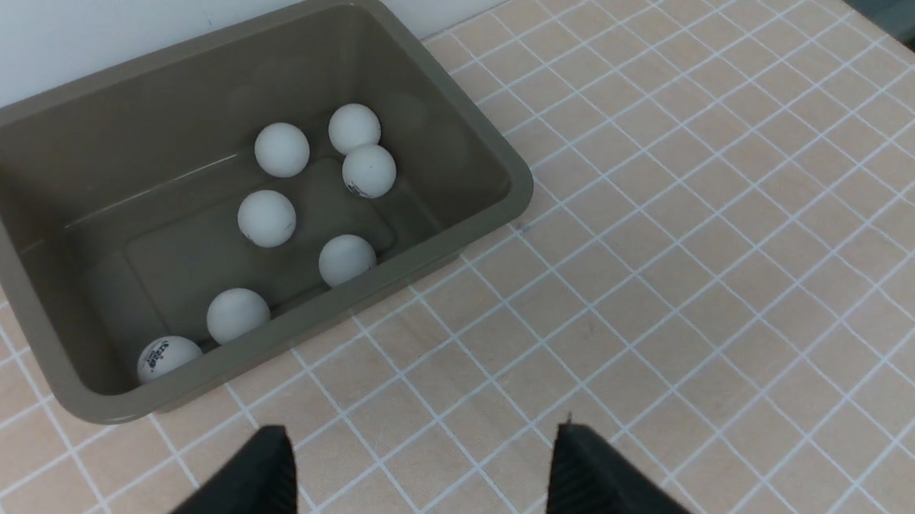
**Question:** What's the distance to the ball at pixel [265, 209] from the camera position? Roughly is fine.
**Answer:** 49 centimetres.

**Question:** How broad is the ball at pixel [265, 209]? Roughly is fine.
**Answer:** 4 centimetres.

